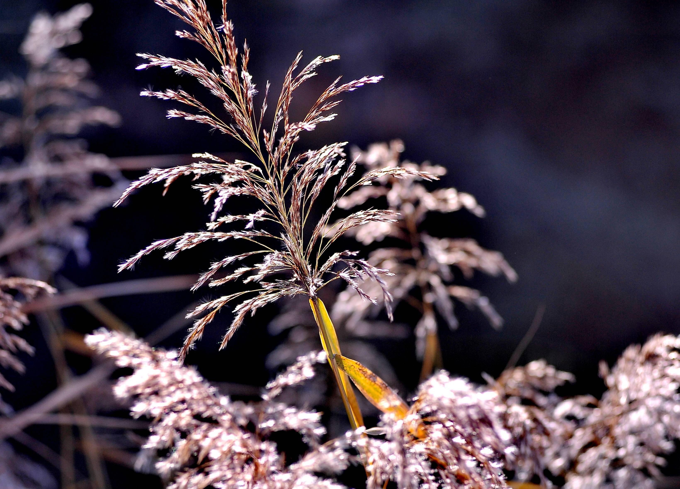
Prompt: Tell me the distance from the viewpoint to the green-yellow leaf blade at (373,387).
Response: 45.8 centimeters.

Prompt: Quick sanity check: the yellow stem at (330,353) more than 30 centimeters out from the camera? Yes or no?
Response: Yes.

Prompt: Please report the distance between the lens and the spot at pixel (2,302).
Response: 52.7 centimeters.

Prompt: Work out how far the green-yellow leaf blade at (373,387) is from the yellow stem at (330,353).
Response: 4.5 centimeters.

